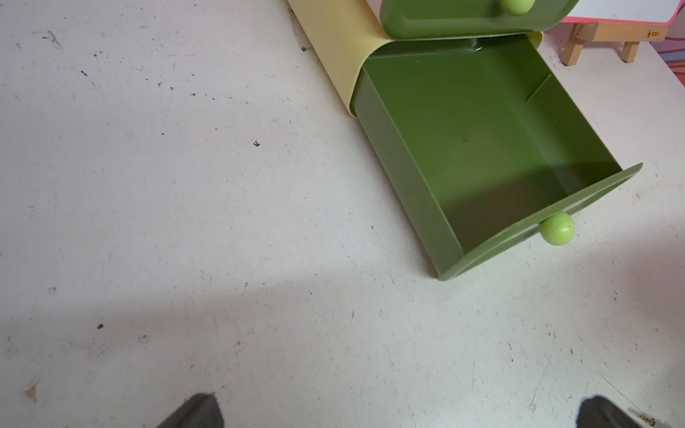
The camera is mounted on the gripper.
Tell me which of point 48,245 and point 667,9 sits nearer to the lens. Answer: point 48,245
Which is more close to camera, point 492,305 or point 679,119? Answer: point 492,305
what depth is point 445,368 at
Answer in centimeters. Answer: 21.1 cm
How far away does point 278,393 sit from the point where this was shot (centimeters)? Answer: 19.0 cm
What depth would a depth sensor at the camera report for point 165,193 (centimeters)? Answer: 22.8 cm
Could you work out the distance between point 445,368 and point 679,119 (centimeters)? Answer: 54.3 cm
